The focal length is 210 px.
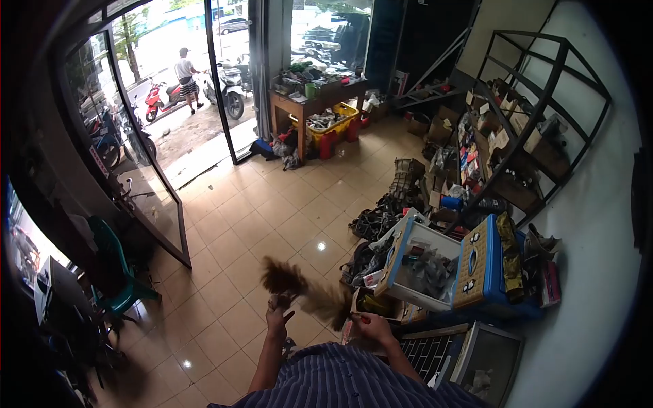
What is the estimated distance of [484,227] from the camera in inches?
29.90

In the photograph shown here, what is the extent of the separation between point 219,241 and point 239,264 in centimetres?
36.4

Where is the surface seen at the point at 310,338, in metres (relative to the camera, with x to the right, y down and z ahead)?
(-0.149, 1.031, 1.314)

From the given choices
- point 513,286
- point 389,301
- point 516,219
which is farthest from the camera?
point 389,301

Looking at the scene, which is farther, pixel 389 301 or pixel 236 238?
pixel 236 238

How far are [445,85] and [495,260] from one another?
3902 millimetres

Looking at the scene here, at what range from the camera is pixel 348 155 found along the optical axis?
282.7cm

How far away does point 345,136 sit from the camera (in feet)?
9.055

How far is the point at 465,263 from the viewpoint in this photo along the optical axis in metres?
0.787

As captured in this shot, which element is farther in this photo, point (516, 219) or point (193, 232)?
point (193, 232)

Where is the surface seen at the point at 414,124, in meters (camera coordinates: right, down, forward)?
(1.491, -1.346, 3.319)

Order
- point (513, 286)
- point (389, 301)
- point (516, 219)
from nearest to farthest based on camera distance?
point (513, 286) → point (516, 219) → point (389, 301)

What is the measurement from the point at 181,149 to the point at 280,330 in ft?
12.587

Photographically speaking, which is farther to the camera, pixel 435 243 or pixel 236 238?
pixel 236 238

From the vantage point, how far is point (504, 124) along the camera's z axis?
2.812ft

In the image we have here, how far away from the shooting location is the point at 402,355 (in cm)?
41.8

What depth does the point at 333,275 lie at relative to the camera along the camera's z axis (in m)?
1.625

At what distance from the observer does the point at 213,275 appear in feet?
5.100

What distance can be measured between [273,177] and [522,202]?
240.8 centimetres

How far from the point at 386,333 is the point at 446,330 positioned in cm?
51.6

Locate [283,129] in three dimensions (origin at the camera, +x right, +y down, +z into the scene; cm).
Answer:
(-60.3, -91.8, 253.9)

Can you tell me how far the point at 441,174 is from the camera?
7.902 ft

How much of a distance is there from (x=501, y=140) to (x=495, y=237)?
2.744ft
